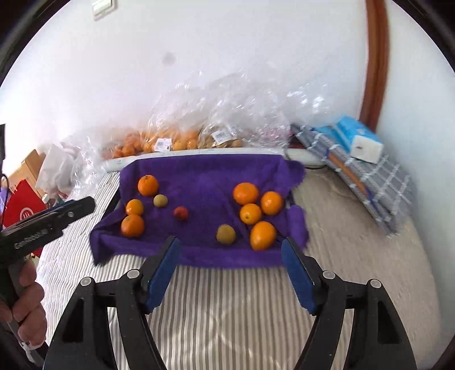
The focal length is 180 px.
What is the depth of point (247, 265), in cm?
21.4
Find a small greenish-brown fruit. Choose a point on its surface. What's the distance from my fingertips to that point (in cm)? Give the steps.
Where the fingertips would meet: at (231, 242), depth ≈ 12.9 cm
Small greenish-brown fruit: at (225, 234), depth ≈ 23.9 cm
Forward = object depth - fingertip depth = 23.9 - 12.9 = 11.0 cm
Right of the fingertips ≈ -0.9 cm
Down from the fingertips ≈ 2.0 cm
Distance = √(forward² + right² + down²) = √(11.0² + (-0.9)² + 2.0²) = 11.2 cm
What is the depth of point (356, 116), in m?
0.45
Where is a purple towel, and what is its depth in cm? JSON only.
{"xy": [201, 184], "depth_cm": 33.1}
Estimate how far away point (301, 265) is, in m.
0.08
